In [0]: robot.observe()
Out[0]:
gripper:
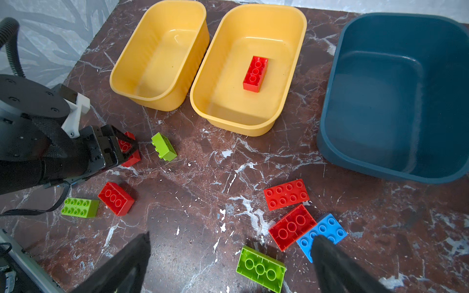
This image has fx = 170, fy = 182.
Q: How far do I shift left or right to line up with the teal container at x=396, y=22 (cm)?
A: right: 27.2 cm
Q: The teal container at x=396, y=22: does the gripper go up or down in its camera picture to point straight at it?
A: up
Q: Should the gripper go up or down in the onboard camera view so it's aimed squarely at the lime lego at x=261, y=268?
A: down
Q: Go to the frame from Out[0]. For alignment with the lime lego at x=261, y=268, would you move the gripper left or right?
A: right
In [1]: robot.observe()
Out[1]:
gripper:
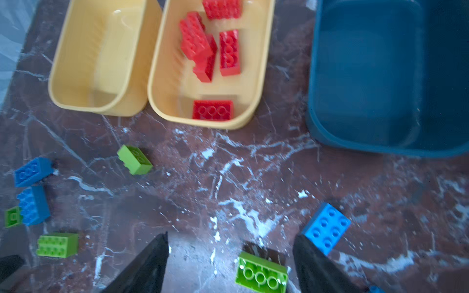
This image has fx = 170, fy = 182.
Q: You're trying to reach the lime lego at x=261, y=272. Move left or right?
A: right
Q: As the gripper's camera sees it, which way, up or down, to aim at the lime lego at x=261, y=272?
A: down
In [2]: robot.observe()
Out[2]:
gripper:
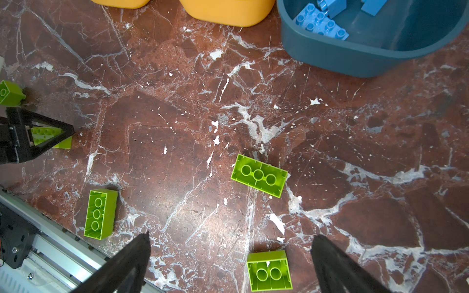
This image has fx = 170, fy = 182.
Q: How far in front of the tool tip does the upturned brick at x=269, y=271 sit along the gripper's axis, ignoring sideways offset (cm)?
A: 5.2 cm
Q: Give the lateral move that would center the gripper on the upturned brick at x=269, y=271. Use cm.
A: right: 5.0 cm
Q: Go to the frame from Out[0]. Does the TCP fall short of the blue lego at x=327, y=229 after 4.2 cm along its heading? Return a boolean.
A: true
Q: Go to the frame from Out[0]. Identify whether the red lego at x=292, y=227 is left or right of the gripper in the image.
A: right
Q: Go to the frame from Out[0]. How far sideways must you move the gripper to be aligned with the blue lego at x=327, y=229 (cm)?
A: right: 14.4 cm
